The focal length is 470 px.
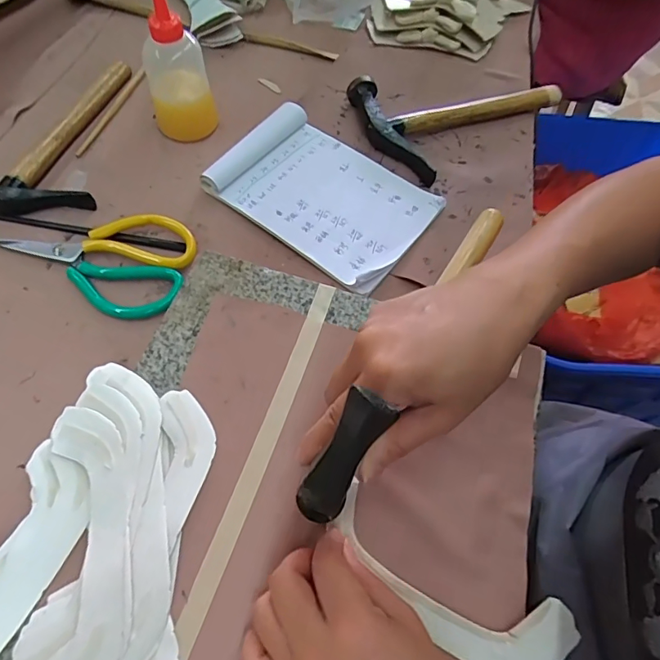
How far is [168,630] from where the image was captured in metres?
0.281

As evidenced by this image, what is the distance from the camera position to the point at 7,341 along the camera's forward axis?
0.383 meters

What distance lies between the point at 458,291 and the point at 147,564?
0.241 metres

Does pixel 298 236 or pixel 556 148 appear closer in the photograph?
pixel 298 236

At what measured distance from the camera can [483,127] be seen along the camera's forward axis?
532mm

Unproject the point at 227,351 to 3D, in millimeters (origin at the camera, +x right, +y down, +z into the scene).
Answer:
(-79, 16, 362)

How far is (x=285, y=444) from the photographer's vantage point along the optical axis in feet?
1.093

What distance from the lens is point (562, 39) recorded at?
89.4 cm

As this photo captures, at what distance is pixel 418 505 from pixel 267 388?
13.1 centimetres

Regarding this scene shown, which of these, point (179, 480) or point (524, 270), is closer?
point (524, 270)

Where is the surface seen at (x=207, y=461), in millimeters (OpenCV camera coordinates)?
(-84, 89, 322)

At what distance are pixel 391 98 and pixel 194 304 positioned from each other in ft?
1.181

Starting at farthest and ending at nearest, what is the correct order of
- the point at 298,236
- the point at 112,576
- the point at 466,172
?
1. the point at 466,172
2. the point at 298,236
3. the point at 112,576

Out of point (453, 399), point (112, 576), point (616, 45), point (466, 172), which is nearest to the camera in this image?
point (453, 399)

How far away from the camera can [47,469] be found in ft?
1.025

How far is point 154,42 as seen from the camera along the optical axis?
1.384ft

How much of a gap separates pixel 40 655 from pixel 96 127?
1.553 feet

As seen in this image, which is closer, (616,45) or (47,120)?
(47,120)

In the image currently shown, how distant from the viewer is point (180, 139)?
0.503 m

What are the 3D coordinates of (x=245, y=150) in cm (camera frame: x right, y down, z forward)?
(-8.7, -18.5, 47.3)

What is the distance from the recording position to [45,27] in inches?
21.19

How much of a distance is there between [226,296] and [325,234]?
11.8cm

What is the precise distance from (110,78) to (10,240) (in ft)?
0.741
